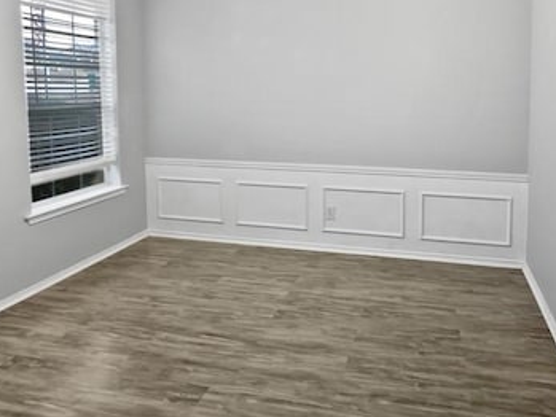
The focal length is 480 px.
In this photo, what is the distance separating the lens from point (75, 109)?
13.8 ft

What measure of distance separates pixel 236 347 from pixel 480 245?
228cm

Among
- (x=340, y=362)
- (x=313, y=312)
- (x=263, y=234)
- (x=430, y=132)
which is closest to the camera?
(x=340, y=362)

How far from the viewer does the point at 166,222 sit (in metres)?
5.15

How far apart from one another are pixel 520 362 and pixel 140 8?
4.37 m

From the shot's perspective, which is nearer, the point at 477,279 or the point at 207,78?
the point at 477,279

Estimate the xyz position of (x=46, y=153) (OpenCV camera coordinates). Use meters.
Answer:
(-1.75, -0.45, 4.00)

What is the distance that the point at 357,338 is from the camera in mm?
2982

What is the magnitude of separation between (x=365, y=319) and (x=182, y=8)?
3337 mm

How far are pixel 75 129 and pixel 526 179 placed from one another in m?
3.76

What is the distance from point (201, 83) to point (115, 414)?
10.2 feet

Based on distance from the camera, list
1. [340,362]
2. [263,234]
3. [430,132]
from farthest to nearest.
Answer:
[263,234] → [430,132] → [340,362]

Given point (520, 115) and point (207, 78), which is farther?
point (207, 78)

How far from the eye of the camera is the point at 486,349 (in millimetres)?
2750

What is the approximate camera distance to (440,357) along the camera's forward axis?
107 inches

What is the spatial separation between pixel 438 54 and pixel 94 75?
2.97 meters

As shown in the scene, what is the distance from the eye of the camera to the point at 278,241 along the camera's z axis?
476cm

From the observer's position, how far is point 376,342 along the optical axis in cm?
291

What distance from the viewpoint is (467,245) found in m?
4.07

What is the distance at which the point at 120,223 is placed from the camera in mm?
4812

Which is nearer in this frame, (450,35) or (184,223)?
(450,35)

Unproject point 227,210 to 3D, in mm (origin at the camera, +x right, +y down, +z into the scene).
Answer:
(-470, 4, 4895)

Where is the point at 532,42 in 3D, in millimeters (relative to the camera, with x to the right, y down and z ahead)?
(2028, -1318, 3496)
